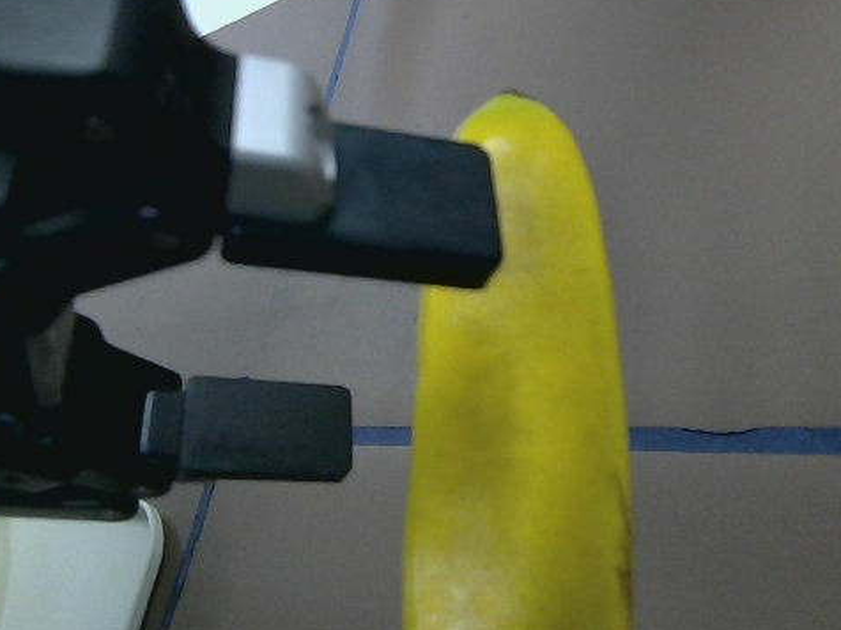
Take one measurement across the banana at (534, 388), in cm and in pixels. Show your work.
Actual size ~ 3.2 cm
Endpoints: (418, 388), (622, 388)
Size in the image = 622 - 418 = 204 px
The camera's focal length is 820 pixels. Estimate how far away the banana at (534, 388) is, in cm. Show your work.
Distance from the camera = focal length * actual size / size in the image = 820 * 3.2 / 204 = 12.9 cm
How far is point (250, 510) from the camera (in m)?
0.449
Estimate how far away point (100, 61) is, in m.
0.080
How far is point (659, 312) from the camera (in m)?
0.351
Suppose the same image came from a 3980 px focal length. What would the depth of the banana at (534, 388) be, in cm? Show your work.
Distance from the camera = focal length * actual size / size in the image = 3980 * 3.2 / 204 = 62.4 cm
